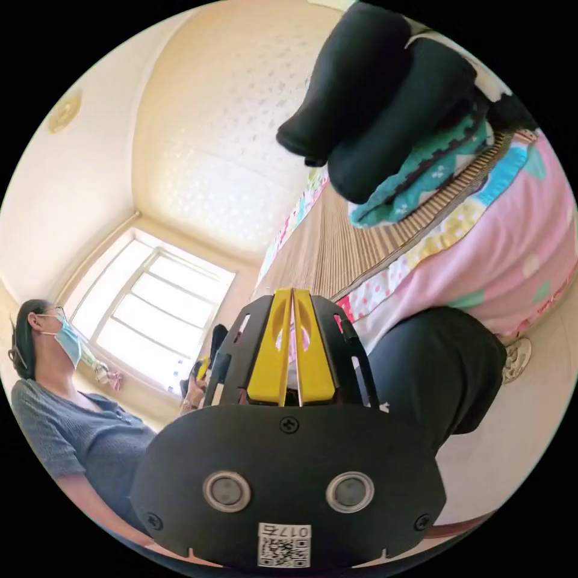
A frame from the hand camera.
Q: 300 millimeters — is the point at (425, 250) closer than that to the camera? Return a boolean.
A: true
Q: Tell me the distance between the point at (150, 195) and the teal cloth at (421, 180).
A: Measured point to point, the point at (150, 195) and the teal cloth at (421, 180) are 2433 millimeters apart.
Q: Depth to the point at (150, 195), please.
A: The point at (150, 195) lies at roughly 1410 millimeters from the camera.
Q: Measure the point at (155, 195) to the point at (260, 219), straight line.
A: The Euclidean distance from the point at (155, 195) to the point at (260, 219) measures 1365 millimeters.
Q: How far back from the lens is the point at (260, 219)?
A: The z-distance from the camera to the point at (260, 219) is 1576 millimeters.
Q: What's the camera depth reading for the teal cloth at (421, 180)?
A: The camera is separated from the teal cloth at (421, 180) by 139 millimeters.
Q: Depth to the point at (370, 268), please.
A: The scene depth at the point at (370, 268) is 221 millimeters.
